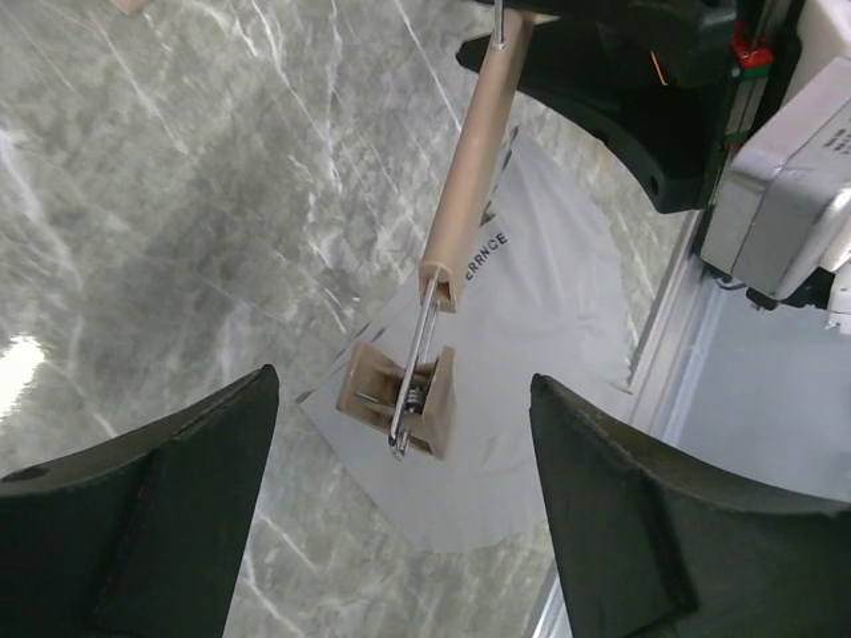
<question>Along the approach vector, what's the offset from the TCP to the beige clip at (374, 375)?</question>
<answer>About 0.7 cm.</answer>
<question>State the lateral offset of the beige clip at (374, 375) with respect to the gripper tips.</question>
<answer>Left: 0.9 cm.</answer>
